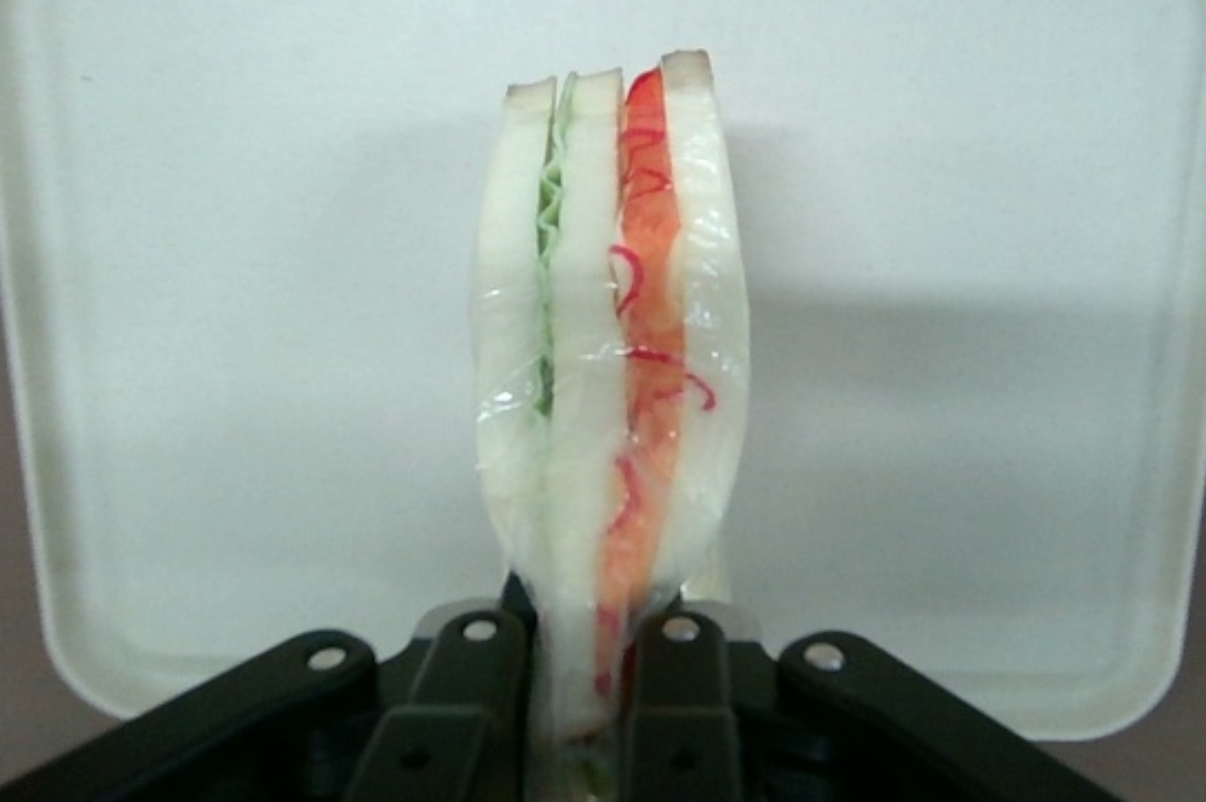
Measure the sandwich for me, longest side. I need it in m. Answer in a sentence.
I'd put the sandwich at 0.107 meters.
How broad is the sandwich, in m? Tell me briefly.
0.043 meters or so.
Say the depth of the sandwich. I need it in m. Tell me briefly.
0.135 meters or so.
